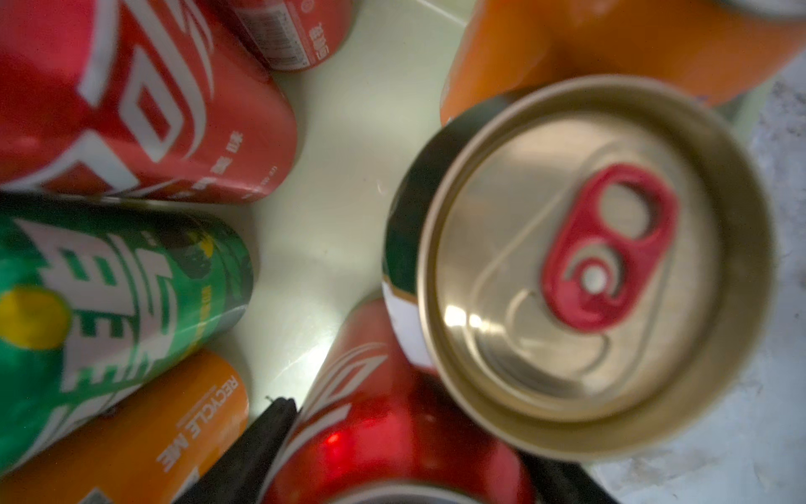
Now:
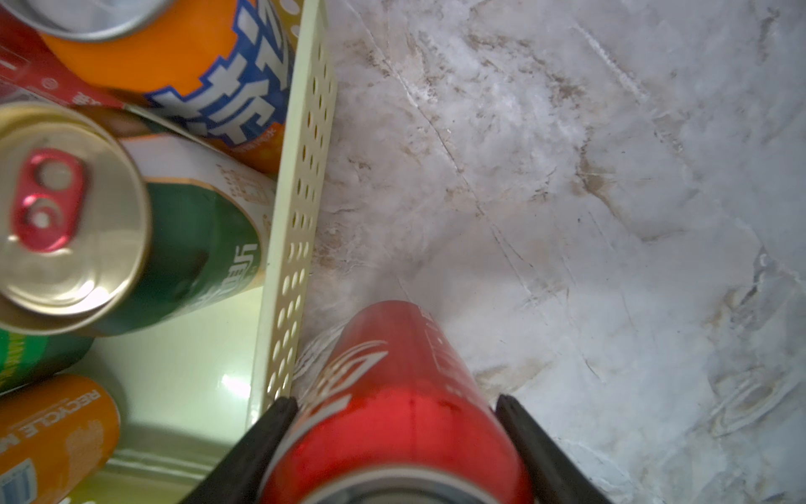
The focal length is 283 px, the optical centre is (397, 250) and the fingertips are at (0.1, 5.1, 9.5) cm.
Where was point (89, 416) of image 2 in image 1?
[232, 409]
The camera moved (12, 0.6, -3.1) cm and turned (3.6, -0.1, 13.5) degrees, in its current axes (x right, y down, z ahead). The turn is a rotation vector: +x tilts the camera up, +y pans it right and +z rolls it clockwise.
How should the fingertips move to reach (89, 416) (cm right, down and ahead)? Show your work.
Same point in image 1: (232, 409)
Lens distortion: small
Corrected for the turn = (232, 409) rotated by (-3.6, 0.1, -13.5) degrees = (271, 469)
Disparity in x = 271 - 89 = 182 px
Pixels from centre = 271 - 397 = -126 px
Depth = (focal length * move right - pixels from centre * move ahead) / disparity = (283 * 12 - (-126) * (-3.1)) / 182 = (3396 - 390.6) / 182 = 3005.4 / 182 = 16.5 cm
Right of the camera: about -18.0 cm
Down from the camera: about 9.0 cm
From the fingertips = (right, down, depth) - fingertips = (-18.0, 9.0, 16.5) - (0.1, 5.1, 9.5) = (-18.1, 3.9, 7.0) cm
If I closed now, would that point be between the fingertips? no
